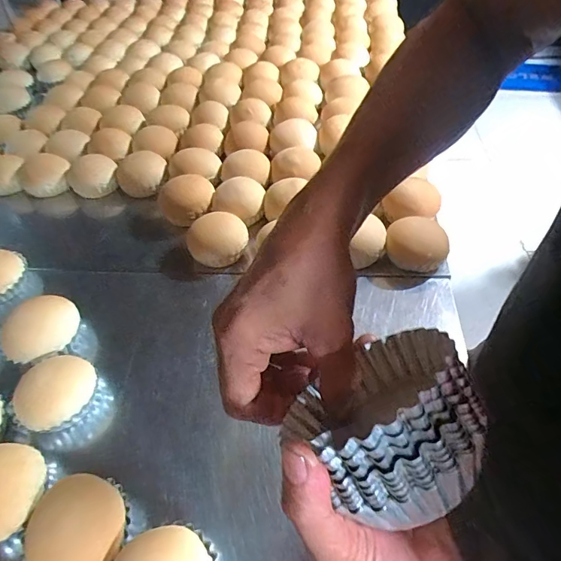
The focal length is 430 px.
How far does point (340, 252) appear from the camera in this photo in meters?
0.245

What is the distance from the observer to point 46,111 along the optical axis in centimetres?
85.5

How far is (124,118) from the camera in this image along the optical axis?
873mm

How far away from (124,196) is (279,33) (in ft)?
2.148

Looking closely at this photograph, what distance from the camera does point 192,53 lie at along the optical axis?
1.064 meters

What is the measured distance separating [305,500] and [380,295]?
18.40 inches

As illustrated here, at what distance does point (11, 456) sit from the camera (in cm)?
44.2

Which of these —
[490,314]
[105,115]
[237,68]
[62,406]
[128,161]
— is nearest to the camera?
[62,406]

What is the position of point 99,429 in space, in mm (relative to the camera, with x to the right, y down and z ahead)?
(-218, 179, 521)

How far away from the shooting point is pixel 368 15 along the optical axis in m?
1.140

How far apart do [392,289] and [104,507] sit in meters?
0.445

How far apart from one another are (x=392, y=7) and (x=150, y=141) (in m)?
0.791

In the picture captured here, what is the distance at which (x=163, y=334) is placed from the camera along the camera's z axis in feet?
1.949

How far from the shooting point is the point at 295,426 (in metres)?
0.252

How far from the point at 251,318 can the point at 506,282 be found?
4.946 ft

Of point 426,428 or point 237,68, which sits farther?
point 237,68

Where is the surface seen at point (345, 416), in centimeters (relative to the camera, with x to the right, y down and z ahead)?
(4.0, 8.3, 26.4)

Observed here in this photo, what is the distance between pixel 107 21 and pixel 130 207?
72.4 centimetres

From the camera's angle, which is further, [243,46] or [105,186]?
[243,46]

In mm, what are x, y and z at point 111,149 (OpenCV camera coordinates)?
(-336, -261, 860)

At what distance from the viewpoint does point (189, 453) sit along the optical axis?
48.3 centimetres

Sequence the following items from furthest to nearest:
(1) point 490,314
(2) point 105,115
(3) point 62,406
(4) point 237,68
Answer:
(1) point 490,314
(4) point 237,68
(2) point 105,115
(3) point 62,406
